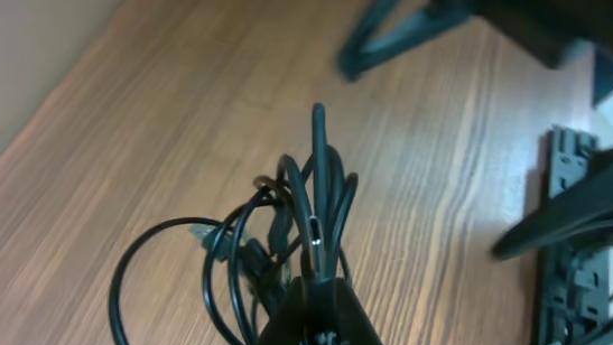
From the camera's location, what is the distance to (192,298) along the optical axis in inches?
17.24

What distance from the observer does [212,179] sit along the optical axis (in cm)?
50.0

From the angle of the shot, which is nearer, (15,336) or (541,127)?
(15,336)

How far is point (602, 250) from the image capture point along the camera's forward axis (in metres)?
0.392

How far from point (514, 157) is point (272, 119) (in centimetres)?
34.4

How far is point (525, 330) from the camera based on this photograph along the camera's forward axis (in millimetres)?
399

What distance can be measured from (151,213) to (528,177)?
503mm

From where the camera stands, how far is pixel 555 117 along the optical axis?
0.507 metres

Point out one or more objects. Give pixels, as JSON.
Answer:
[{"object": "cables", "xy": [322, 177]}]

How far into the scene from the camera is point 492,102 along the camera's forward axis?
0.522 meters

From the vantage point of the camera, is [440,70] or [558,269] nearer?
[558,269]

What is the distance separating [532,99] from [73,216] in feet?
2.189

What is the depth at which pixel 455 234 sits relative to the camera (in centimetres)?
44.8

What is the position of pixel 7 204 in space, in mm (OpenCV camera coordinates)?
(-403, 43, 505)

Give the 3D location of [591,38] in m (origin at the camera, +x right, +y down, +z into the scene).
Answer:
(0.105, -0.049, 0.127)

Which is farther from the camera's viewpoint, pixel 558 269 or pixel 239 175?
pixel 239 175

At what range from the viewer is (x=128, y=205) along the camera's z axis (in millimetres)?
493

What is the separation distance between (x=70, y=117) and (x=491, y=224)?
619 mm
